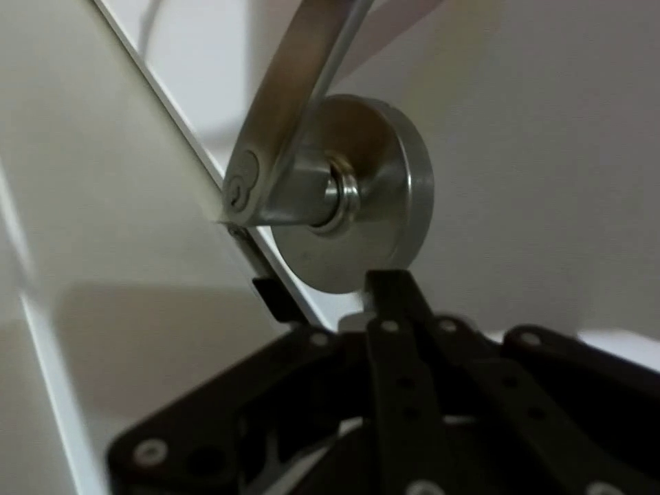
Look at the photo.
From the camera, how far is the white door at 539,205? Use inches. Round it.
7
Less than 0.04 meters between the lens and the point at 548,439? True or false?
false
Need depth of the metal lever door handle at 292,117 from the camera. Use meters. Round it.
0.17
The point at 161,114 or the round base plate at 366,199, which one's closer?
round base plate at 366,199
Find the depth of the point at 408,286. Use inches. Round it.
6
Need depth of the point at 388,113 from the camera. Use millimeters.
210
